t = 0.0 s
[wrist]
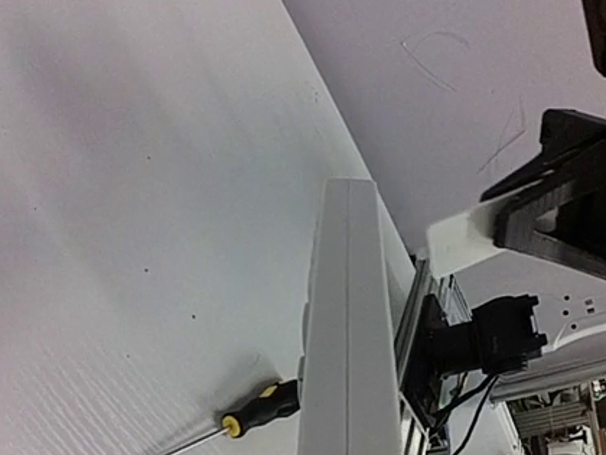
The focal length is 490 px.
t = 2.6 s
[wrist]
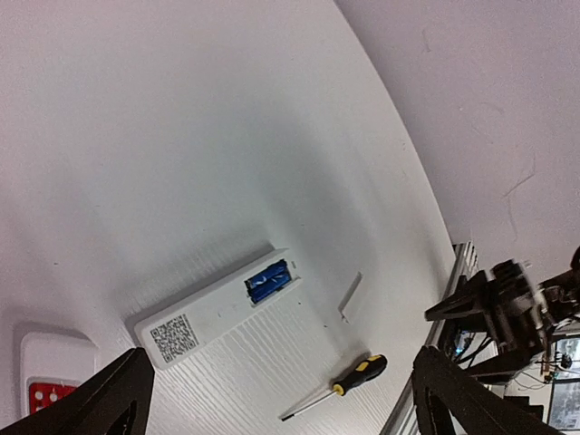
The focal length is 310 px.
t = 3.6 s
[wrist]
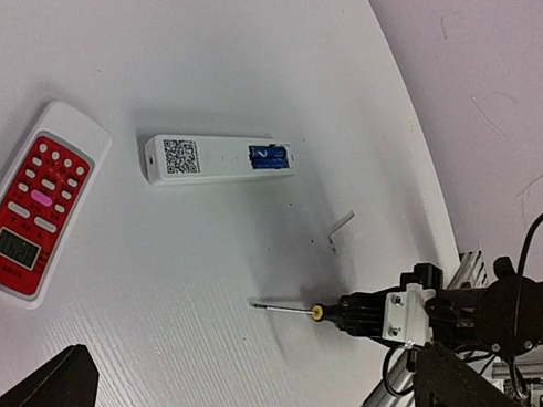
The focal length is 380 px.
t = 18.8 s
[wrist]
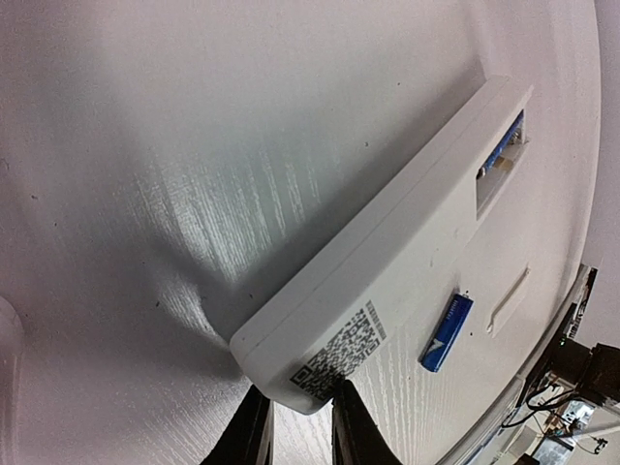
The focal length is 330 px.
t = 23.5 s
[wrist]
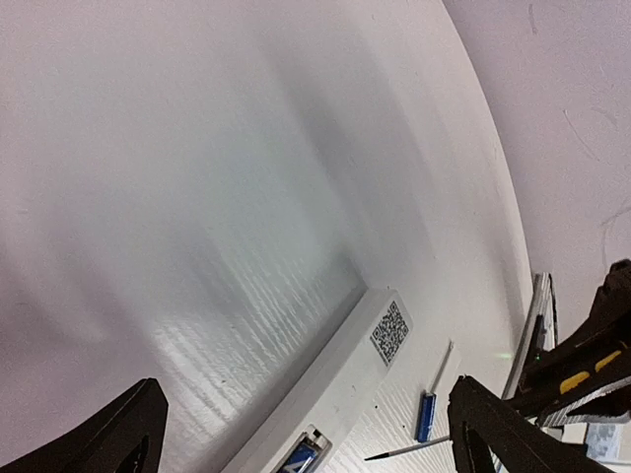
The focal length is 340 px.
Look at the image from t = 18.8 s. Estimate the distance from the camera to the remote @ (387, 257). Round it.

8 centimeters

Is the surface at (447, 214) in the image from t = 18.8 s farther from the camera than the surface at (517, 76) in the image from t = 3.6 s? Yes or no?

No

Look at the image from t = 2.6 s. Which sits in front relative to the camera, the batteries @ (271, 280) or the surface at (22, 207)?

The surface at (22, 207)

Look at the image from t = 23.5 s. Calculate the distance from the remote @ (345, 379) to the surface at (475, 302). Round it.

22 centimeters

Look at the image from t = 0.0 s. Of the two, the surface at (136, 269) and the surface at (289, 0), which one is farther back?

The surface at (289, 0)

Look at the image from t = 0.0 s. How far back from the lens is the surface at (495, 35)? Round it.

57 centimeters

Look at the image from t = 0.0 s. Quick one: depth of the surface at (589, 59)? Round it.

54 centimeters

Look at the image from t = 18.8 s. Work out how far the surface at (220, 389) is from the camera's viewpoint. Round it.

9 centimeters

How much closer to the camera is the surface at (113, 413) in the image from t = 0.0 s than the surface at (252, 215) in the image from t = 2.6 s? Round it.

4 centimeters

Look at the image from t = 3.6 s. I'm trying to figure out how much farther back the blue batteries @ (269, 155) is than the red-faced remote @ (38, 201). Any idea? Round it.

14 centimeters

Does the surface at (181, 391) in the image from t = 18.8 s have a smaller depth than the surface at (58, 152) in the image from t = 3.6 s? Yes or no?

Yes

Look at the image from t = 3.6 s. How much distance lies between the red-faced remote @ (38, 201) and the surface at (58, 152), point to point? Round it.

4 centimeters

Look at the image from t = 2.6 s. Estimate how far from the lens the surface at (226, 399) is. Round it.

22 centimeters

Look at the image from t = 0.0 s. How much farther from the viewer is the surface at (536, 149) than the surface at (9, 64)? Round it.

37 centimeters

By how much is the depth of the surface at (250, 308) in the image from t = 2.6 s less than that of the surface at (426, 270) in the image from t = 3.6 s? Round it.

9 centimeters

